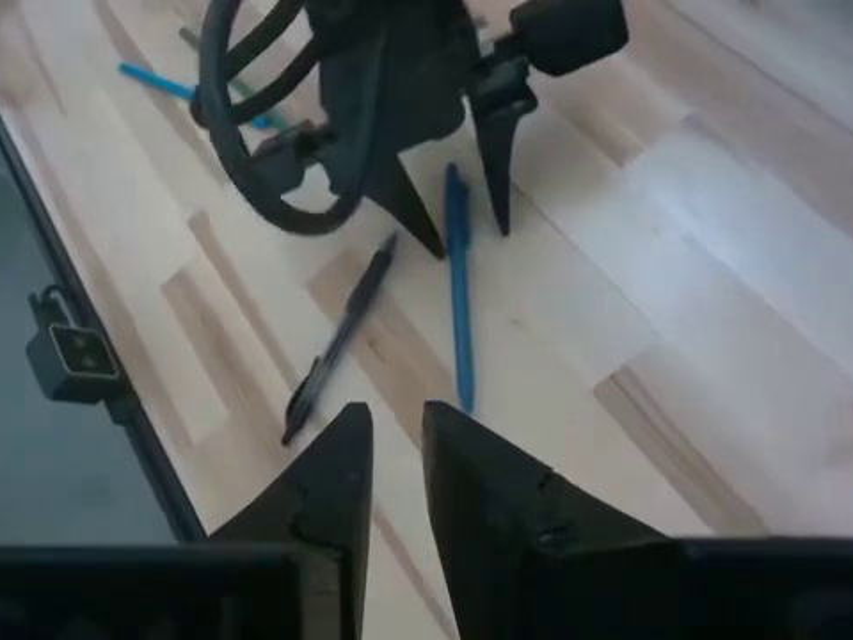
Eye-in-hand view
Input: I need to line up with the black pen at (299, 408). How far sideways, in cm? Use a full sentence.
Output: Taken left-right from the claw, the black pen at (299, 408) is located 3.6 centimeters left.
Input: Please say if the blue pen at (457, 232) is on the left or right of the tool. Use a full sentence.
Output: To line up with the blue pen at (457, 232), the gripper must shift right.
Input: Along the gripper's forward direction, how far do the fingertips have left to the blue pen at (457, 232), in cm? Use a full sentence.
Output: Depth-wise, along the approach, the blue pen at (457, 232) lies in front of the fingers by 23.2 centimeters.
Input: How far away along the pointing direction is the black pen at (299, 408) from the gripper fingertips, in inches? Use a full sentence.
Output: The black pen at (299, 408) lies ahead of the gripper tips, along the gripper axis, by 8.4 inches.
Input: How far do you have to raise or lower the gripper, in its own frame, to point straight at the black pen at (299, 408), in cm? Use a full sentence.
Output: In gripper coordinates, the vertical correction needed to align with the black pen at (299, 408) is 11.4 centimeters down.
